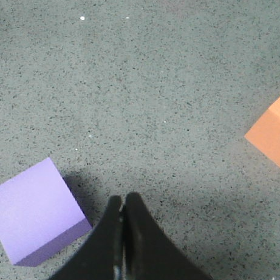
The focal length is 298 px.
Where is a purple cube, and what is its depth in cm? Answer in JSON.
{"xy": [34, 210], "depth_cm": 23.1}
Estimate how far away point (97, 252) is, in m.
0.075
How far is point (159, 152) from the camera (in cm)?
31.6
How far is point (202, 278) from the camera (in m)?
0.066
